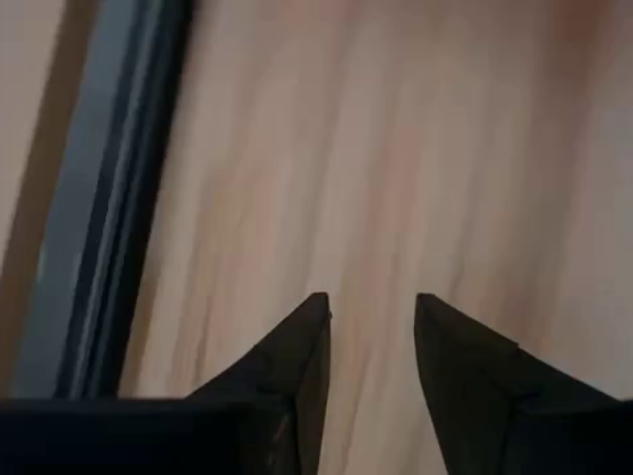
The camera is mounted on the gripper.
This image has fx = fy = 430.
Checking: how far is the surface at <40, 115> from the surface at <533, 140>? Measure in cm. ~34.2 cm
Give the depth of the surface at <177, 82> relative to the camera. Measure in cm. About 32.5 cm from the camera.
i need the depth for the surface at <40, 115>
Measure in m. The surface at <40, 115> sits about 0.330 m away.
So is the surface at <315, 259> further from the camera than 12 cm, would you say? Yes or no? Yes
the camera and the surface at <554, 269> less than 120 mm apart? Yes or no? No
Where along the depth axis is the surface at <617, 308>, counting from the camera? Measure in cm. Maybe 20.3 cm.
